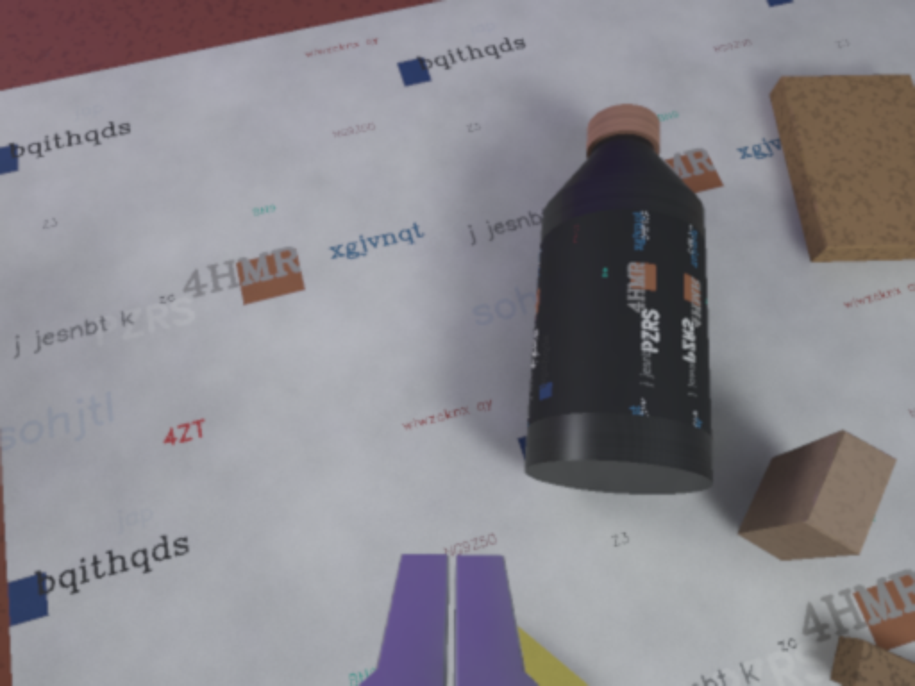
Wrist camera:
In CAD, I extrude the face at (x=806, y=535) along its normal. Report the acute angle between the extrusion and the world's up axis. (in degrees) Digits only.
89
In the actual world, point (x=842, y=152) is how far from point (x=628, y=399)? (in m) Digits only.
0.184
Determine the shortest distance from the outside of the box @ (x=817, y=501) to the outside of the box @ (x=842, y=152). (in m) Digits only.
0.092
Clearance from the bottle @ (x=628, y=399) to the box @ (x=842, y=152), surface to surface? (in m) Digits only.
0.062
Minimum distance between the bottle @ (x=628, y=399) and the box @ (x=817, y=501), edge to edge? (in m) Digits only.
0.025
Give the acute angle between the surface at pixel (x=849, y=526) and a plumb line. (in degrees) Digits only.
90
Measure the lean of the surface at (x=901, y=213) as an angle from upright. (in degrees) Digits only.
90
